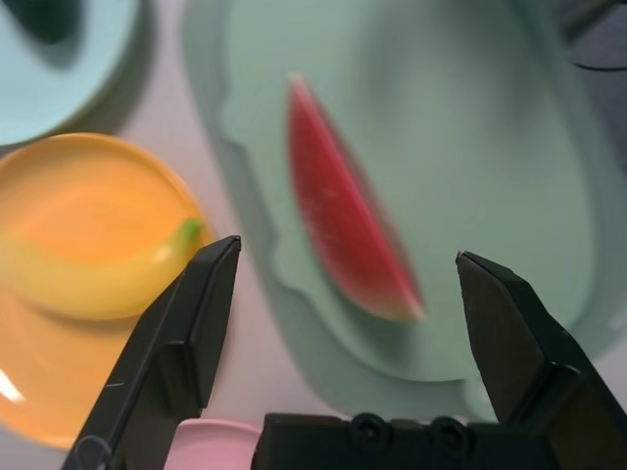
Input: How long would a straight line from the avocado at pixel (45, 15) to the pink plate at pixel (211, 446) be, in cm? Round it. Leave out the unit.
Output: 30
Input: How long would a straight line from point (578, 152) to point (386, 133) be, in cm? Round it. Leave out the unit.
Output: 11
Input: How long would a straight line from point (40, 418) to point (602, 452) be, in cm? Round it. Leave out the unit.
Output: 30
